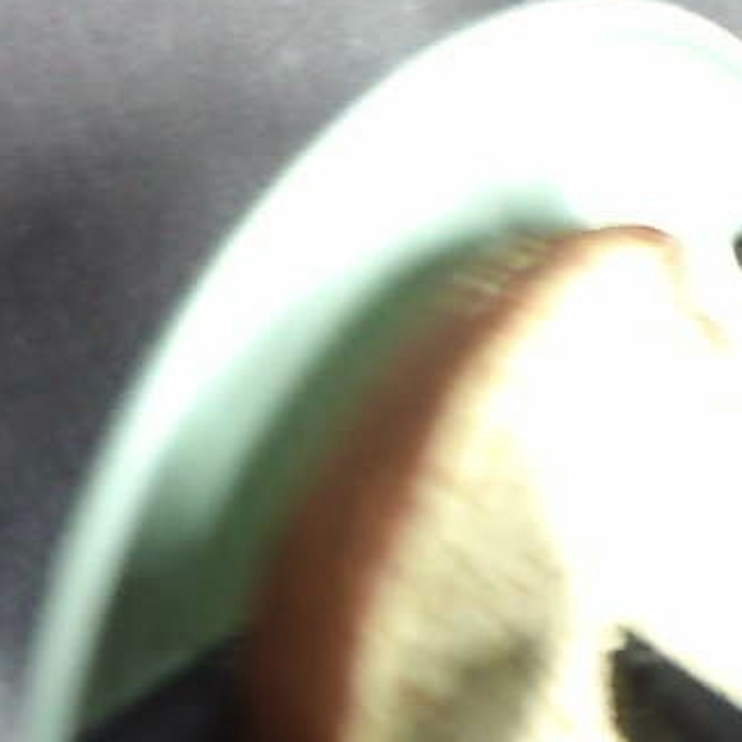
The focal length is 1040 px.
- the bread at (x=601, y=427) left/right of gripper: right
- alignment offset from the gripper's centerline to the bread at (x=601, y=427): 0.021m to the right, 0.029m up
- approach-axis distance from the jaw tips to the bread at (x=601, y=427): 0.008m
